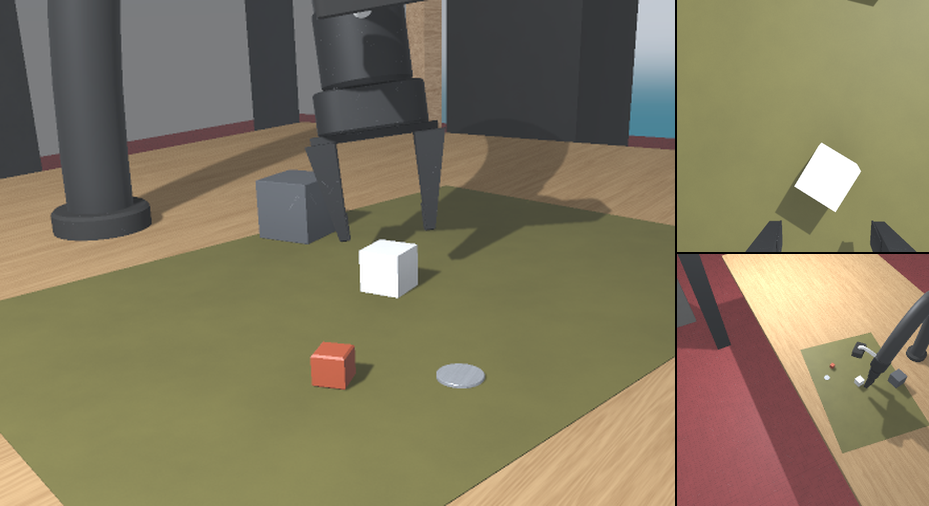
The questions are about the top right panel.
> How far in the gripper's pointing direction does the block at (828, 177) lie beyond the fingertips?
Around 0.6cm
> alignment move for the block at (828, 177)?
0.1cm right, then 3.4cm up
